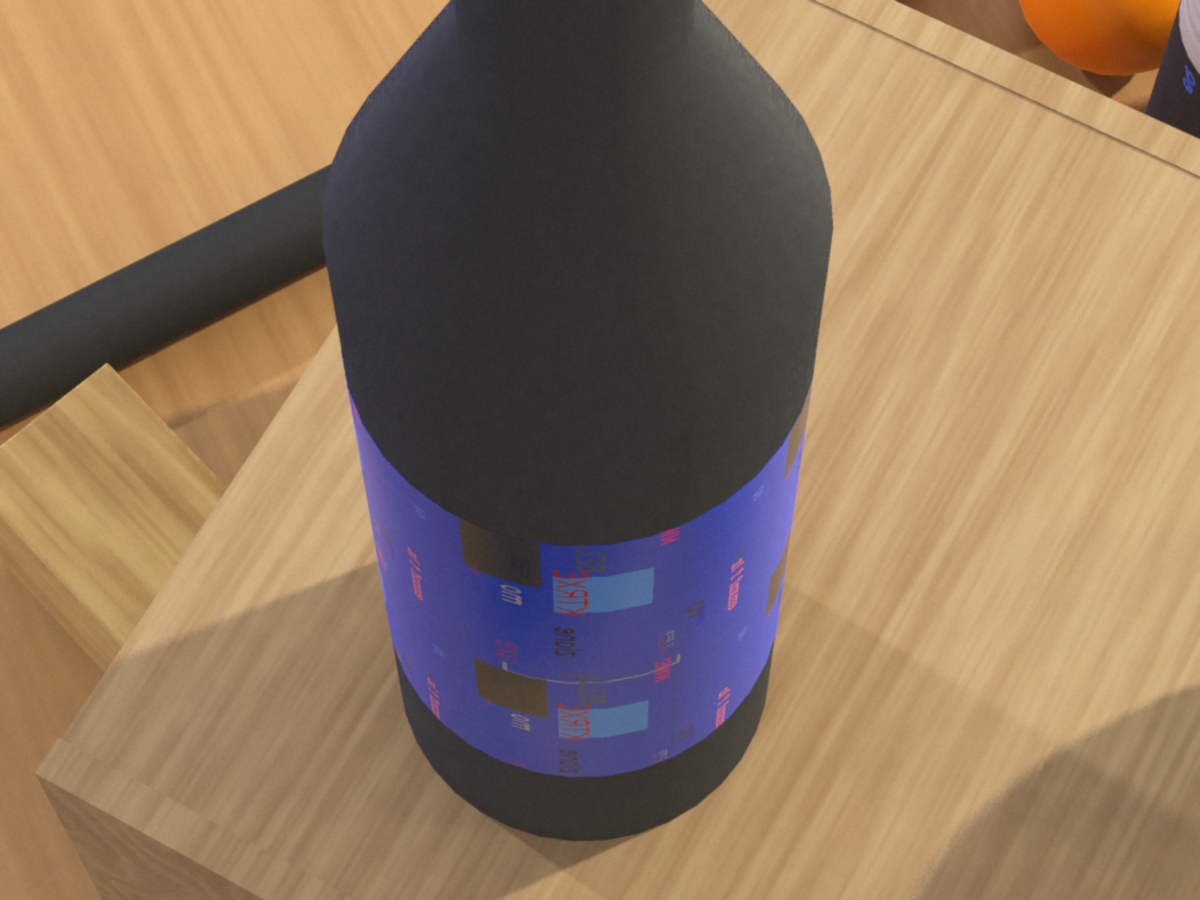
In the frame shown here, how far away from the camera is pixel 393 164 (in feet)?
1.361

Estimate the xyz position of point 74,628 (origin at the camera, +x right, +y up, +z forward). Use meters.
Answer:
(-0.143, -0.049, 0.809)

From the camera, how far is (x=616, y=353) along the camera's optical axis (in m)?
0.415

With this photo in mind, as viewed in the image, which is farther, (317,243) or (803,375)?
(317,243)

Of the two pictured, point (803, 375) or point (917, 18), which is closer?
point (803, 375)

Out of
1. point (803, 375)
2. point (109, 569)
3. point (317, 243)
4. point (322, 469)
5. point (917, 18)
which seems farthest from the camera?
point (317, 243)

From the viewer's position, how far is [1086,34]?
2.848ft

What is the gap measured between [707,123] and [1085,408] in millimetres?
253

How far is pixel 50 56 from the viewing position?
0.908 meters

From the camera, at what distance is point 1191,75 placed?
2.595ft

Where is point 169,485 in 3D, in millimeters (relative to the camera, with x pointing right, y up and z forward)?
(-113, -9, 779)

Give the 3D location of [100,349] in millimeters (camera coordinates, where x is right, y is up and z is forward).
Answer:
(-141, 28, 842)

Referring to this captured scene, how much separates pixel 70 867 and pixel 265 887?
0.224 metres

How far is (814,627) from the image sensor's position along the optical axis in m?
0.614

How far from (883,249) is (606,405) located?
0.792 ft

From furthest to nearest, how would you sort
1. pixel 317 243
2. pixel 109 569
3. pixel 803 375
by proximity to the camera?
pixel 317 243
pixel 109 569
pixel 803 375

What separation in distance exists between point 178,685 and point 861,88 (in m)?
0.204

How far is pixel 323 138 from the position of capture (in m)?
0.895

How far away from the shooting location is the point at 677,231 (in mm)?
405

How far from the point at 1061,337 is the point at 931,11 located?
29.3 cm

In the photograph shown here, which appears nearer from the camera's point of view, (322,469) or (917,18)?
(322,469)

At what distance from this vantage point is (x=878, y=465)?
2.066ft

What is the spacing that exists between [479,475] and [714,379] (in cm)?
4.1
